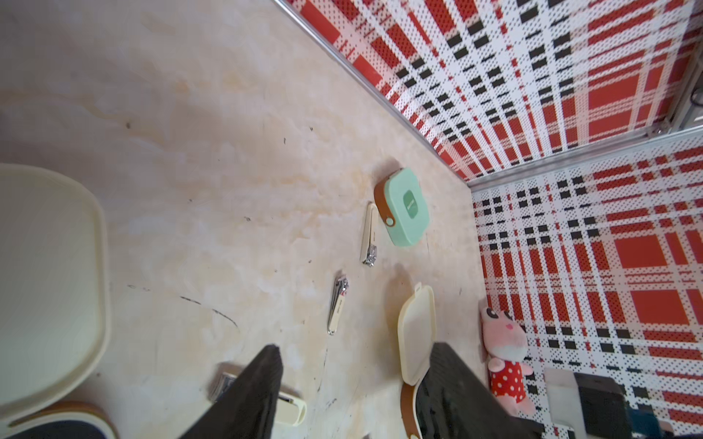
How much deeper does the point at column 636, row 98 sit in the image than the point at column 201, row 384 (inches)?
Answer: 13.3
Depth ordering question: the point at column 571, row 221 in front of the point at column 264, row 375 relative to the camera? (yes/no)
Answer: no
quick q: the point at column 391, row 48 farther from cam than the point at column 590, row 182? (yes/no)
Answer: no
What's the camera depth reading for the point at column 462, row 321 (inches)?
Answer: 21.1
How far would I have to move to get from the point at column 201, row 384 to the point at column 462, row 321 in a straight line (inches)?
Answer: 20.1
